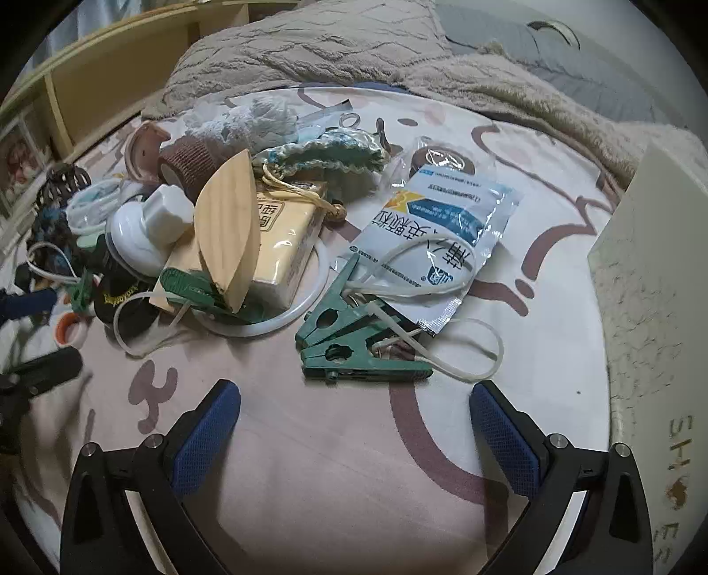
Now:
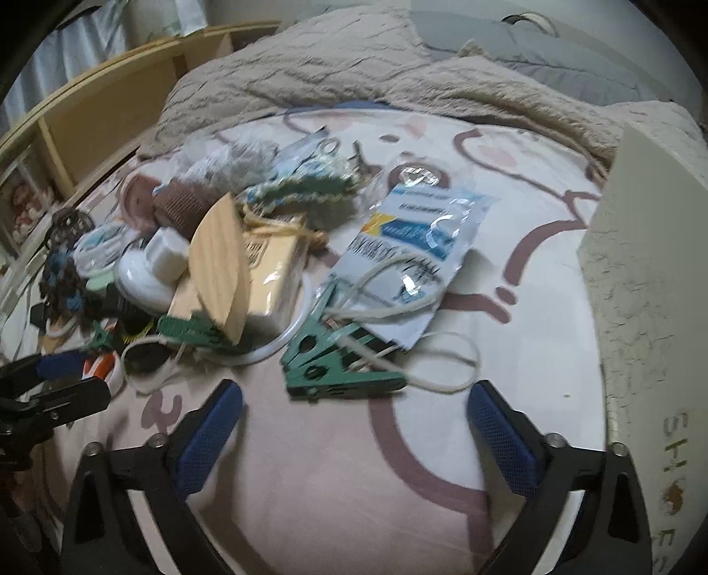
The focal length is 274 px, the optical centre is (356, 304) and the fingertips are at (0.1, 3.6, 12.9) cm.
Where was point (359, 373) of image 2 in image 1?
[385, 355]
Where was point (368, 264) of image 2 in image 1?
[395, 240]
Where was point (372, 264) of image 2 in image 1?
[400, 241]
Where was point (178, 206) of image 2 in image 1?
[188, 160]
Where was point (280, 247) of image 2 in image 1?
[296, 213]
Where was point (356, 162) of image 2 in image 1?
[379, 138]
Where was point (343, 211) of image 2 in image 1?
[363, 186]
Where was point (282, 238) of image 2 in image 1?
[299, 204]
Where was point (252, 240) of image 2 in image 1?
[266, 202]
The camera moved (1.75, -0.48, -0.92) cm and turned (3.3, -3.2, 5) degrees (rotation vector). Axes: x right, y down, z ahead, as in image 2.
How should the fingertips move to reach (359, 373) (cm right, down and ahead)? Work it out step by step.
In image 1: (385, 355)
Lens distortion: small
Corrected for the turn = (385, 355) rotated by (-3.3, 3.2, -5) degrees = (406, 369)
Shift in x = 406 - 359 = 47 px
Pixels from centre = 406 - 356 = 50 px
Depth = (focal length * move right - pixels from centre * move ahead) / shift = (274 * 1.75 - 50 * (-0.92)) / 47 = (479.5 - (-46)) / 47 = 525.5 / 47 = 11.2 cm
Right of the camera = (x - centre x) * depth / focal length = (359 - 356) * 11.2 / 274 = 0.1 cm
Down from the camera = (y - centre y) * depth / focal length = (373 - 304) * 11.2 / 274 = 2.8 cm
Offset = (right, down, depth) - fingertips = (0.1, 2.8, 11.2) - (0.1, 3.6, 12.9) = (0.0, -0.8, -1.7) cm
If I closed now, would that point be between the fingertips? maybe
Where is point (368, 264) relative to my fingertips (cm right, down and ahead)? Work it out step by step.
In image 1: (395, 240)
Lens distortion: small
Corrected for the turn = (395, 240) rotated by (-3.3, 3.2, -5) degrees = (405, 252)
Shift in x = 405 - 368 = 37 px
Pixels from centre = 405 - 356 = 49 px
Depth = (focal length * move right - pixels from centre * move ahead) / shift = (274 * 1.75 - 49 * (-0.92)) / 37 = (479.5 - (-45.08)) / 37 = 524.58 / 37 = 14.2 cm
Right of the camera = (x - centre x) * depth / focal length = (368 - 356) * 14.2 / 274 = 0.6 cm
Down from the camera = (y - centre y) * depth / focal length = (264 - 304) * 14.2 / 274 = -2.1 cm
Offset = (right, down, depth) - fingertips = (0.6, -2.1, 14.2) - (0.1, 3.6, 12.9) = (0.5, -5.7, 1.3) cm
If I closed now, would that point be between the fingertips? no
